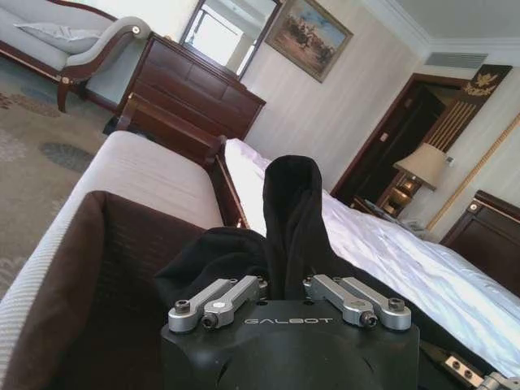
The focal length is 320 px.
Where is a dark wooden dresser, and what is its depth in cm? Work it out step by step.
Position in the image: (179, 87)
Opposite edges: (132, 78), (248, 129)
Size in the image = √((248 − 132)² + (129 − 78)²) = 127 px
Actual size ≈ 111.9 cm
Depth = focal length × actual size ÷ size in the image = 320 × 111.9 ÷ 127 = 282.0 cm
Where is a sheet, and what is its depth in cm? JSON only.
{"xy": [466, 305], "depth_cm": 128.6}
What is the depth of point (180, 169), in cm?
137.0
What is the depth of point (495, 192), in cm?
251.8
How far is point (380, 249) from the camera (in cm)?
134.6
